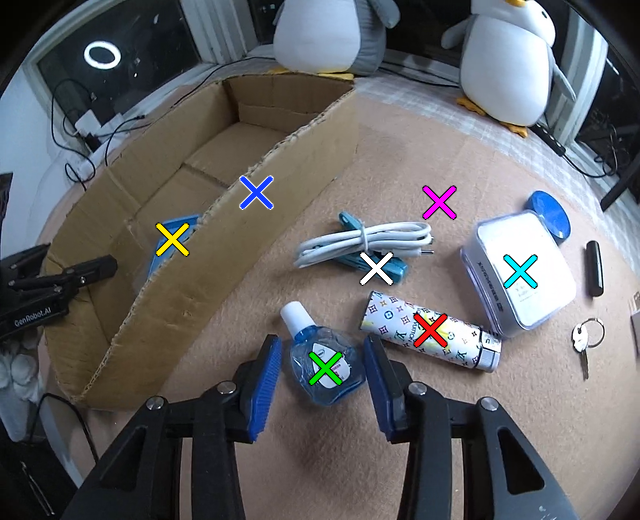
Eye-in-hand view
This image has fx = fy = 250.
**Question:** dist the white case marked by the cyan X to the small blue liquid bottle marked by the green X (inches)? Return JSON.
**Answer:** {"value_in": 4.7}

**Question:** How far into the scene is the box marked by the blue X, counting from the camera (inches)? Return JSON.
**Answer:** {"value_in": 4.2}

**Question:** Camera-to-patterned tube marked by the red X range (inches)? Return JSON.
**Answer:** {"value_in": 4.5}

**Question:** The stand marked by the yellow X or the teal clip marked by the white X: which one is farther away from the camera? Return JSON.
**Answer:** {"value": "stand"}

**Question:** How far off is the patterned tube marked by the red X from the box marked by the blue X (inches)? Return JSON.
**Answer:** {"value_in": 4.3}

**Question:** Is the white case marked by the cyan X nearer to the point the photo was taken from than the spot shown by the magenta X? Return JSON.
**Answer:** {"value": true}

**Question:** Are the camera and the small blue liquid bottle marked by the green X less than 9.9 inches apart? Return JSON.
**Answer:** {"value": true}

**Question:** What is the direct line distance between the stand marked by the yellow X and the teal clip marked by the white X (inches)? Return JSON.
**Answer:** {"value_in": 5.7}

